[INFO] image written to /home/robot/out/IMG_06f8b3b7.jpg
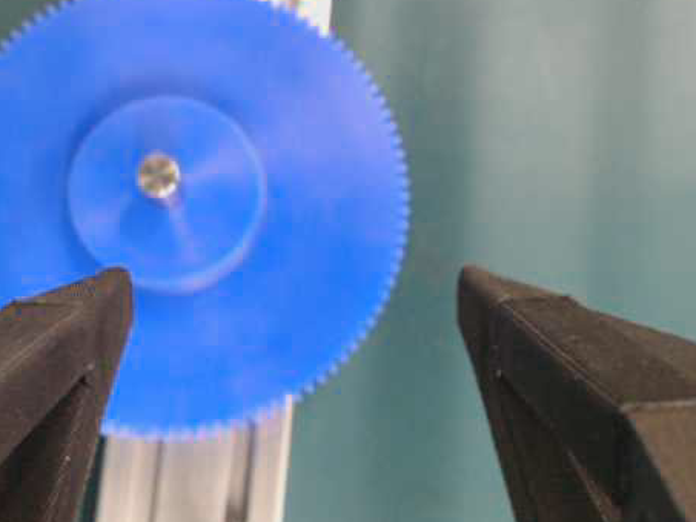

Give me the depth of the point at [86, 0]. 12.5 in
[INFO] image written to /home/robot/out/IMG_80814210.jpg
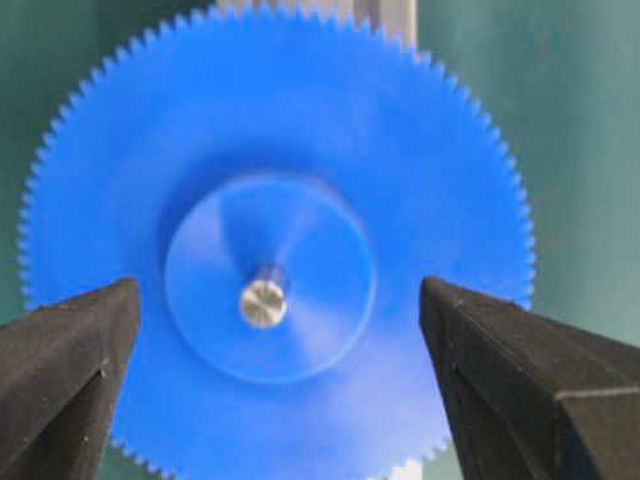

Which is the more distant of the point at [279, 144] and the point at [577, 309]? The point at [577, 309]
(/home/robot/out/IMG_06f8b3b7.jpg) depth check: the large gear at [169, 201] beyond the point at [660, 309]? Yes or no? No
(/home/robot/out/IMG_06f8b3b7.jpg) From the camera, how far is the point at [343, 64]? 12.5 in
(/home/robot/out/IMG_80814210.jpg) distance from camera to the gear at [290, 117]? 9.0 in
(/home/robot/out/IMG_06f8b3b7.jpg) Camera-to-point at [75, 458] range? 5.5 in
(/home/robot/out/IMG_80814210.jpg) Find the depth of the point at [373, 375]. 9.7 in
